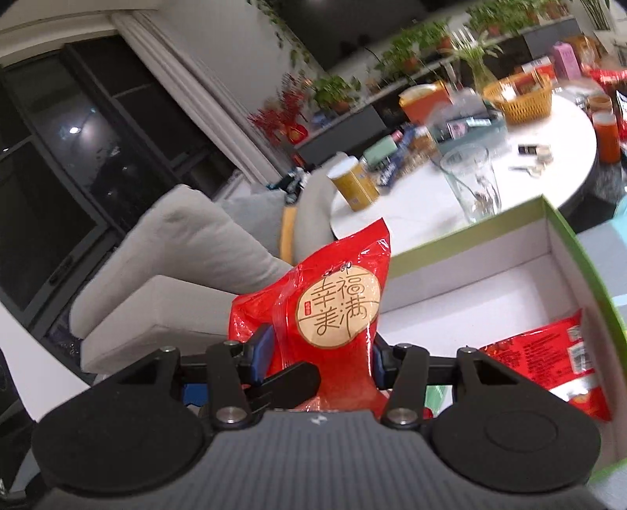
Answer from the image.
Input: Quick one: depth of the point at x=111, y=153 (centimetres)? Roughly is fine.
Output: 129 cm.
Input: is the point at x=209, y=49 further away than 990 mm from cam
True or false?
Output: True.
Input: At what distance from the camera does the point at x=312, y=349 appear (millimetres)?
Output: 125 mm.
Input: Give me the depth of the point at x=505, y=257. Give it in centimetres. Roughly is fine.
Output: 23 cm.
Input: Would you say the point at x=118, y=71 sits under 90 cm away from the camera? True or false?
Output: False.
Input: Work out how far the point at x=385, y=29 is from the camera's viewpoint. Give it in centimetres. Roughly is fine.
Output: 158 cm.
